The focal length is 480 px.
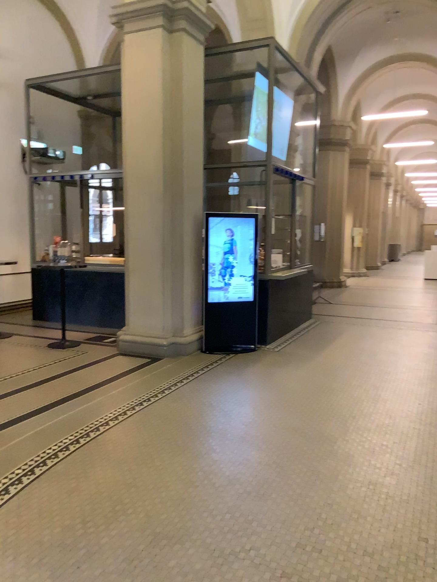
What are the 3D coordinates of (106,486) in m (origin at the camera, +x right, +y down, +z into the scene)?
(-0.67, 1.22, 2.92)

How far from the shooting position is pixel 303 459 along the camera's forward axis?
10.9 feet

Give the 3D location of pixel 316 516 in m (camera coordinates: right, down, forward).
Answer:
(0.54, 1.26, 2.64)

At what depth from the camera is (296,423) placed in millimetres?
3928

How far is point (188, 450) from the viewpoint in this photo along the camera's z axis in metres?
3.42

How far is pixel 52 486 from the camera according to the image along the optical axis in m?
2.91

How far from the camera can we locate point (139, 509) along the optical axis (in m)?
2.69

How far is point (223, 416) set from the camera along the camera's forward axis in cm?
407

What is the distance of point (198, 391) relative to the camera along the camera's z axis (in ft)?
15.5

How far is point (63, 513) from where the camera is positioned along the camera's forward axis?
2.64 m

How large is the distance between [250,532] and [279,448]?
1.03 meters

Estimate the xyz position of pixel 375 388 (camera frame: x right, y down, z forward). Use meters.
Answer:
(1.52, 1.00, 4.66)

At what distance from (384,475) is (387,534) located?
65 cm

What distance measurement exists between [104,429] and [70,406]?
63 cm

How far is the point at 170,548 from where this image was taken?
2361 millimetres
